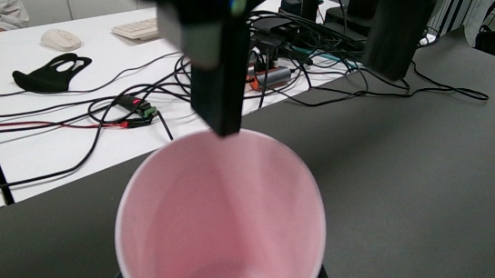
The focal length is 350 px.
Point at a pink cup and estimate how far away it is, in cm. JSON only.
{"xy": [222, 226], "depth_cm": 17.4}
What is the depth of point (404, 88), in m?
0.793
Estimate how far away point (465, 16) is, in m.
1.051
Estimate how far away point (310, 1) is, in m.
0.892
